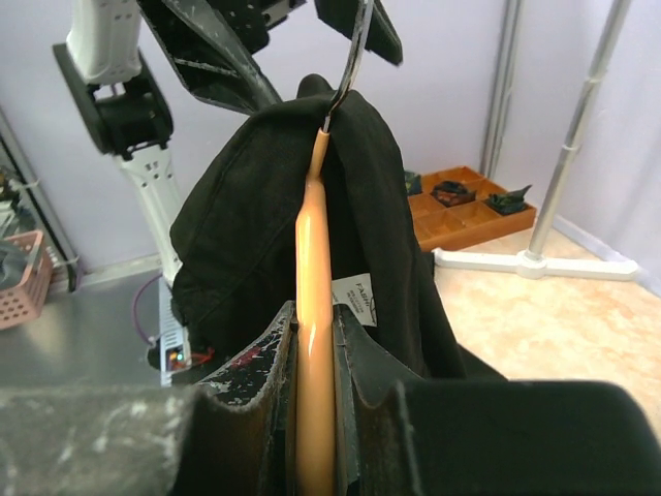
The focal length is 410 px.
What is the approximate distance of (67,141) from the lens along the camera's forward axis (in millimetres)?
725

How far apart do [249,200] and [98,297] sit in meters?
0.783

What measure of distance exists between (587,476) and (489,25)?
103.8 cm

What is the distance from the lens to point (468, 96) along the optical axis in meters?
0.958

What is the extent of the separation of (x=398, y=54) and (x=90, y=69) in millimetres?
393

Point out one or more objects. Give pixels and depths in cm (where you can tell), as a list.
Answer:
- hanger [313, 258]
- white label [357, 297]: 16.4 cm

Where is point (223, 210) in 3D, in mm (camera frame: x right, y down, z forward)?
(-43, -16, 162)

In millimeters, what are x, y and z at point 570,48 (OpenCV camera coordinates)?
(472, -400, 786)

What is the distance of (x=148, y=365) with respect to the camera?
25.58 inches

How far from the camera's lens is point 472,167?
108.7 cm

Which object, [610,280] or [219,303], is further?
[610,280]

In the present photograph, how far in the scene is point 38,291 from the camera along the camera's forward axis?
2.552 feet

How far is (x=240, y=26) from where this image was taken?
228 mm

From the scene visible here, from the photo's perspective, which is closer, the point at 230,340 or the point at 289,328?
the point at 289,328

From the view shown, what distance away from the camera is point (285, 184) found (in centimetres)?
15.1

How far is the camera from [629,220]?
0.767 meters

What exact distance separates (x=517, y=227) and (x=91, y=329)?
88.0 cm

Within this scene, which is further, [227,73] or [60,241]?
[60,241]
